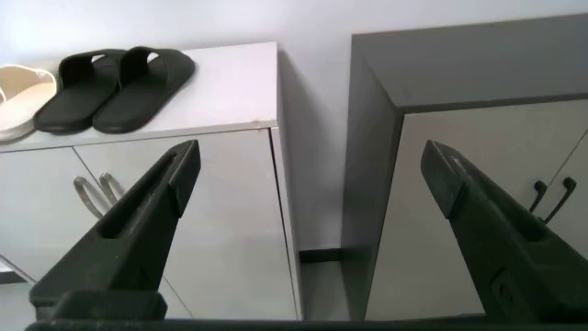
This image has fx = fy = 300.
Q1. Now determine: the surface at (x=41, y=74) or the surface at (x=329, y=316), which is farther from the camera? Format: JSON
A1. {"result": "surface at (x=329, y=316)"}

